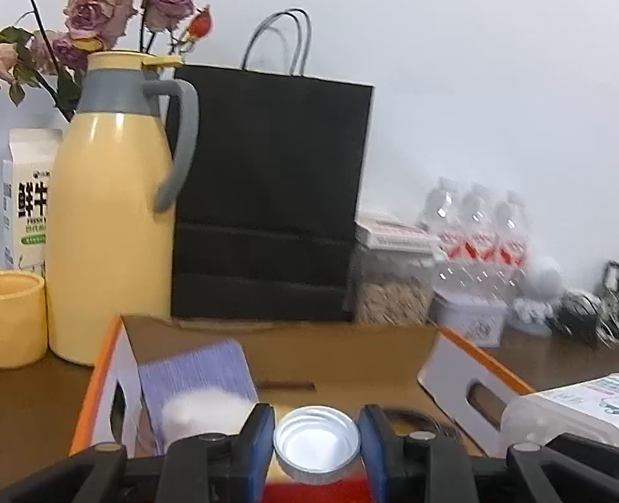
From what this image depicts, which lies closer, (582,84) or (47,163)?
(47,163)

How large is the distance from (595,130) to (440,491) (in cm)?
89.4

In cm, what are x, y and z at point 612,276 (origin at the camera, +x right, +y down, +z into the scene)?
(58.3, 3.5, 79.2)

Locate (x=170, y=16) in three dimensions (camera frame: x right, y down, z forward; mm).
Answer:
(-149, -258, 462)

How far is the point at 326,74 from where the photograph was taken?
675 millimetres

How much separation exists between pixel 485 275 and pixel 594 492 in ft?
2.233

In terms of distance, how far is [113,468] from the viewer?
0.084 meters

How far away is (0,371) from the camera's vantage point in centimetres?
39.2

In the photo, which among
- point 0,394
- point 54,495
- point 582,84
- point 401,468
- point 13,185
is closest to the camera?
point 54,495

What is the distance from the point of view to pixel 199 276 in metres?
0.590

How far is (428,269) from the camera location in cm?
61.3

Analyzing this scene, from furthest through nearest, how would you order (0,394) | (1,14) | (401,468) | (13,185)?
1. (1,14)
2. (13,185)
3. (0,394)
4. (401,468)

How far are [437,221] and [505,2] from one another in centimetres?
40.5

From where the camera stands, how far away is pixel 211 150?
57.4cm

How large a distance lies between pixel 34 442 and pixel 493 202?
2.362 ft

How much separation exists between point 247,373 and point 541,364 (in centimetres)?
42.9

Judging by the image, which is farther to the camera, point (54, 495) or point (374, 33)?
point (374, 33)

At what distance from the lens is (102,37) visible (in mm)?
440

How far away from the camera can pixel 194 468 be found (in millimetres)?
85

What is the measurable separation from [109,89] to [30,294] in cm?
21.2

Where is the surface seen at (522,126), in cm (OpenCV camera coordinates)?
(35.6, -21.9, 73.5)

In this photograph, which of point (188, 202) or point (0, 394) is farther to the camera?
point (188, 202)

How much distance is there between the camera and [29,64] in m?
0.491
